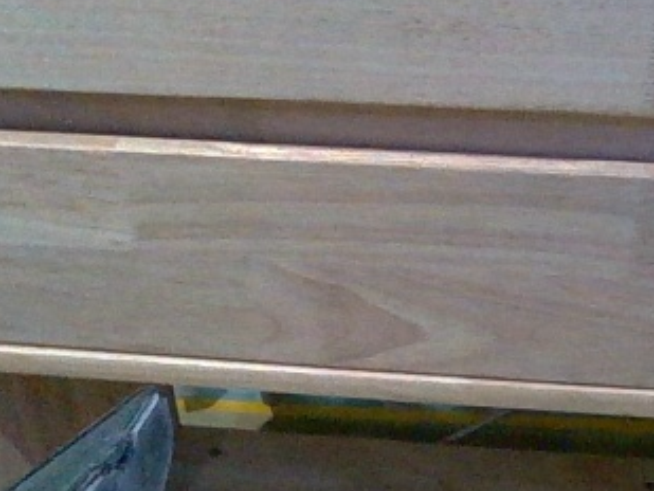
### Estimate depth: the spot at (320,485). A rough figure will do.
~84cm.

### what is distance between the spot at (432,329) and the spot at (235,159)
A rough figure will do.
~13cm.

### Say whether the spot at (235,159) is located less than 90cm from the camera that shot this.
Yes.

